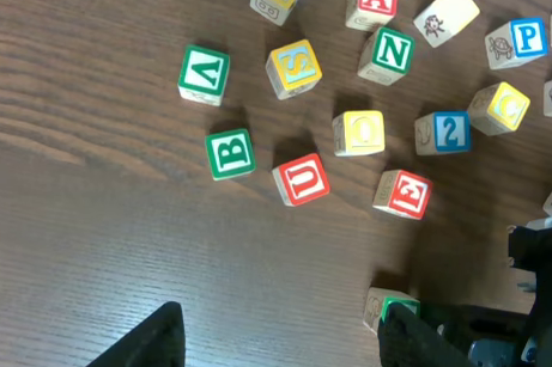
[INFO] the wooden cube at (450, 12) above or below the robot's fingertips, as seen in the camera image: above
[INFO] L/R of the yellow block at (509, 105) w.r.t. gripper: right
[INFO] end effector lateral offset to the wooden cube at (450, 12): right by 13.1 cm
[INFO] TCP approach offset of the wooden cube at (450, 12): 25.4 cm
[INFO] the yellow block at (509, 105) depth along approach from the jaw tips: 23.0 cm
